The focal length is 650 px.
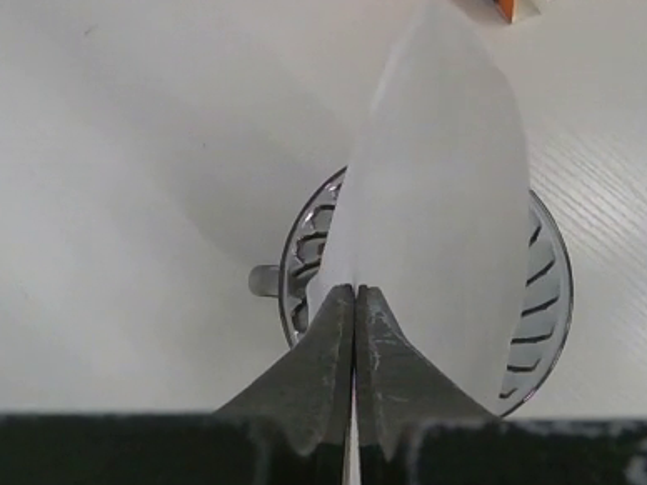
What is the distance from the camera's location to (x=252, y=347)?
1.335 feet

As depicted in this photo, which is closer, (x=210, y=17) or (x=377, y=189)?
(x=377, y=189)

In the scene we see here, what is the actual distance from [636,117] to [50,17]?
39.1cm

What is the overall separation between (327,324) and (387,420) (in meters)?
0.043

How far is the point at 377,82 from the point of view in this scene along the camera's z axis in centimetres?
41.7

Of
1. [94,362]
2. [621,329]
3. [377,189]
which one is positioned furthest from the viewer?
[94,362]

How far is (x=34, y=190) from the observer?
16.97 inches

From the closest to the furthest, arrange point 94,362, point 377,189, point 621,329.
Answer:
point 377,189 → point 621,329 → point 94,362

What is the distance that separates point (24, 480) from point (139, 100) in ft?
1.391

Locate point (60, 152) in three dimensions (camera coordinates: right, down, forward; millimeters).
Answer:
(-170, -59, 432)

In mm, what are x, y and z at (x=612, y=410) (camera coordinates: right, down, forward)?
(174, 101, 383)

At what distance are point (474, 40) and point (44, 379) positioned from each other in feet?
1.137

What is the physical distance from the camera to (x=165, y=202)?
422 mm

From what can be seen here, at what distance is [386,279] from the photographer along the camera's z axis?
0.511ft

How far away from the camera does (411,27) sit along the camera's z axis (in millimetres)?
419

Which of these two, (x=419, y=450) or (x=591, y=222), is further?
(x=591, y=222)

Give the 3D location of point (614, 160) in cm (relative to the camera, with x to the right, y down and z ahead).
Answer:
(18.4, -5.2, 39.8)

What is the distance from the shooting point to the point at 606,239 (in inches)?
15.50

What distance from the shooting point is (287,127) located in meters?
0.420

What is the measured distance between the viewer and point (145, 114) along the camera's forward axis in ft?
1.409

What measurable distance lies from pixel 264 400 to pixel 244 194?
1.113 feet

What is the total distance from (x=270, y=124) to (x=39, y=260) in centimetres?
17.1

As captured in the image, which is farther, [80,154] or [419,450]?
[80,154]
